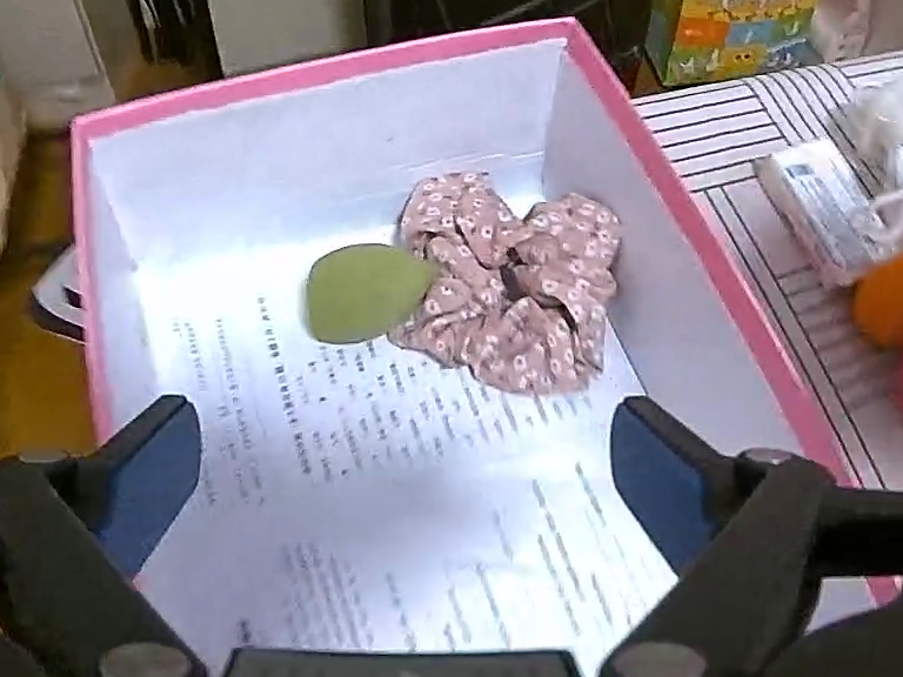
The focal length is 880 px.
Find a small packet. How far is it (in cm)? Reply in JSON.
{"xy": [816, 199], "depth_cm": 39.9}
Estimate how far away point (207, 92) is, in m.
0.324
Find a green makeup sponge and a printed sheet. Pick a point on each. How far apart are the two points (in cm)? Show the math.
Green makeup sponge: at (366, 292), depth ≈ 35.7 cm
Printed sheet: at (387, 493), depth ≈ 33.3 cm
Gap in the image plane ≈ 7.8 cm
Depth gap = 35.7 − 33.3 = 2.4 cm
Distance = √(gap in the image plane² + depth gap²) = √(7.8² + 2.4²) = 8.2 cm
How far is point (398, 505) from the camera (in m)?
0.329
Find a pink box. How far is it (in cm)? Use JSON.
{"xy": [704, 234], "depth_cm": 28.3}
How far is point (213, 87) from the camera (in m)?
0.324
